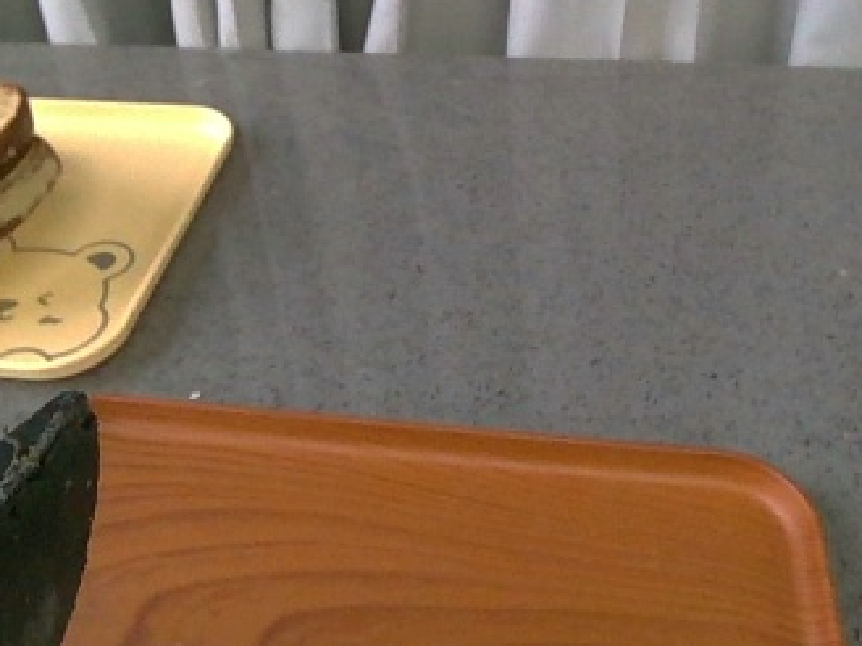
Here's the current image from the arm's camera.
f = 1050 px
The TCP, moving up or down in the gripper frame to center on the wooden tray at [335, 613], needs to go 23 cm down.
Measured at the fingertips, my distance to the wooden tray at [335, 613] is 29 cm.
